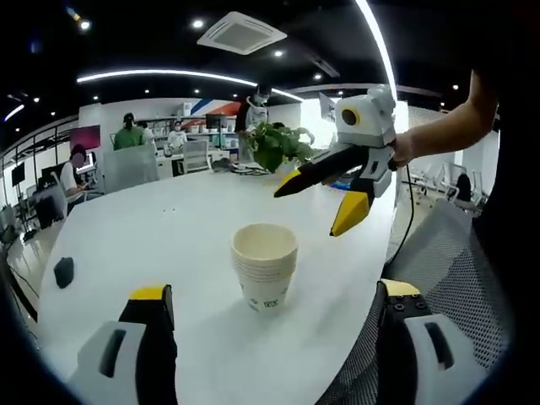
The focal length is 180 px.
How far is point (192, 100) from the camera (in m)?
4.78
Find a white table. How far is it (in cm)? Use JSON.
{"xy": [170, 229], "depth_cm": 41.8}
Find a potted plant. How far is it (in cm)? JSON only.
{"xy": [274, 145], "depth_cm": 78.5}
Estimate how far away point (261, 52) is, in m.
2.85
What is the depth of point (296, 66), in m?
3.56
